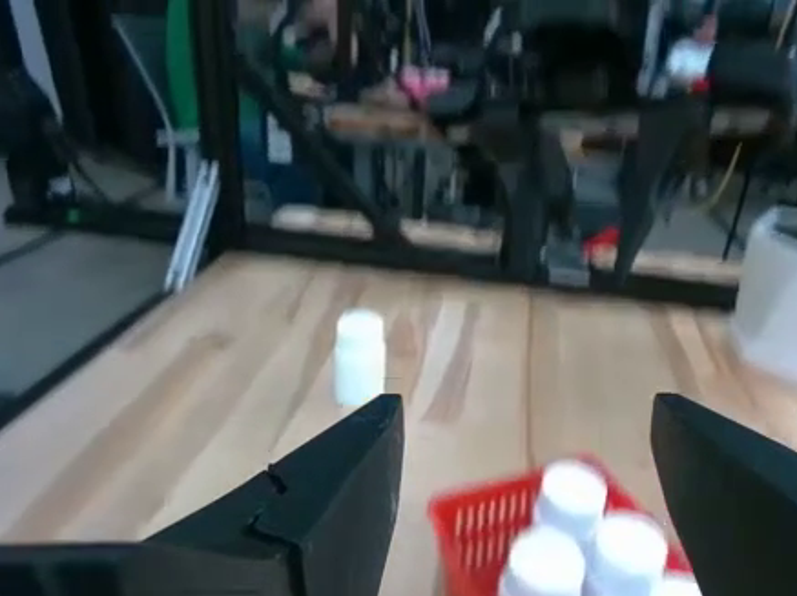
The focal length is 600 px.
Which way must the camera pan, left or right, for the bottle at x=538, y=591 to leave the frame without ever passing the middle?

Left.

For the shortest reach from an image edge to the bottle at x=538, y=591, should the arm enter from the right or left edge?

Right.

